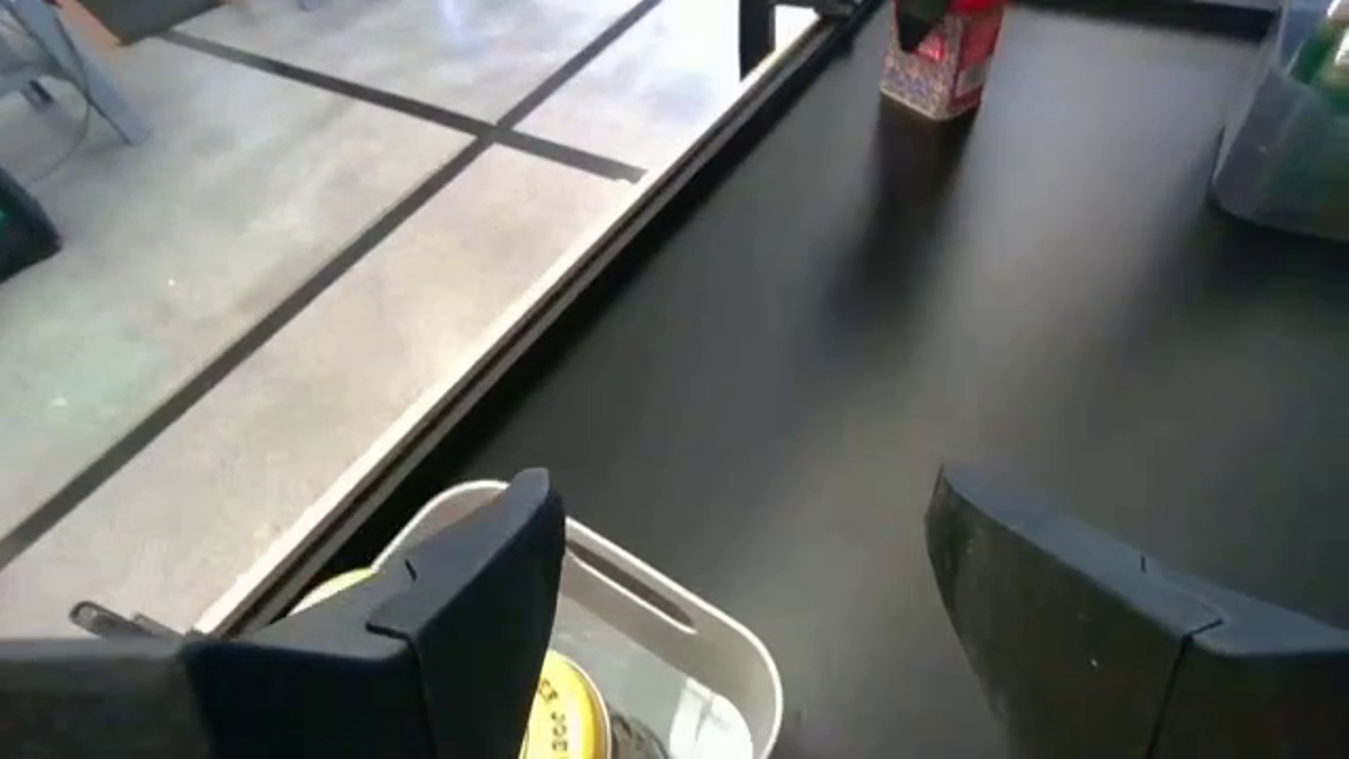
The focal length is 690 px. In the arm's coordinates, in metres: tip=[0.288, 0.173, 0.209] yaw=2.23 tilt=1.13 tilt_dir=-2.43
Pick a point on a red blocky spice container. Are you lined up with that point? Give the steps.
Red blocky spice container: pixel (943, 41)
Spot straight below the gripper: (767, 732)
Offset right in the picture ~ 0.153 m
Offset up in the picture ~ 0.410 m
Picture right, in the arm's axes = (cos(yaw), sin(yaw)) = (cos(2.23), sin(2.23)) = (-0.612, 0.790)
Picture up, in the arm's axes = (-sin(yaw), cos(yaw)) = (-0.790, -0.612)
Move = offset right * picture right + offset up * picture up = 0.153 * (-0.612, 0.790) + 0.410 * (-0.790, -0.612) = (-0.418, -0.130) m
Goal = tip + move = (0.288, 0.173) + (-0.418, -0.130) = (-0.130, 0.043) m
Distance to move = sqrt((-0.418)**2 + (-0.130)**2) = 0.438 m
Lined up (within 0.02 m)? 0.438 >= 0.02, so no
